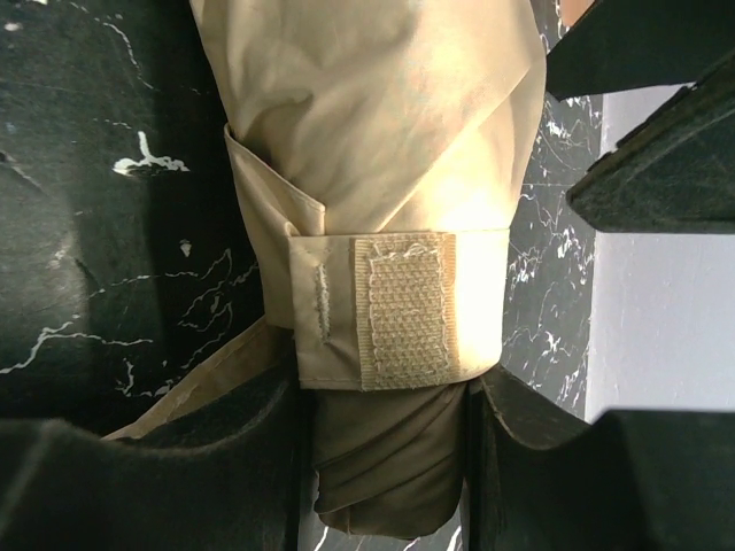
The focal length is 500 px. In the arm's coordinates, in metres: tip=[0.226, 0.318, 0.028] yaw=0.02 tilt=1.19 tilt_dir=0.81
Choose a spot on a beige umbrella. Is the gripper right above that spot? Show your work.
Beige umbrella: pixel (383, 91)
Where the gripper would land: (333, 330)
Gap right in the picture ~ -0.043 m, ignoring height (the point only appears right of the landing spot because of the viewpoint)
Gap up in the picture ~ 0.060 m
Picture right, in the arm's axes = (cos(yaw), sin(yaw)) = (cos(0.02), sin(0.02)) = (1.000, 0.020)
Picture up, in the arm's axes = (-sin(yaw), cos(yaw)) = (-0.020, 1.000)
Move = gap right * picture right + gap up * picture up = -0.043 * (1.000, 0.020) + 0.060 * (-0.020, 1.000) = (-0.044, 0.059) m
New position = tip + move = (0.226, 0.318) + (-0.044, 0.059) = (0.182, 0.377) m
Distance to move = sqrt((-0.044)**2 + 0.059**2) = 0.074 m
Lined up (within 0.02 m)? 0.074 >= 0.02, so no
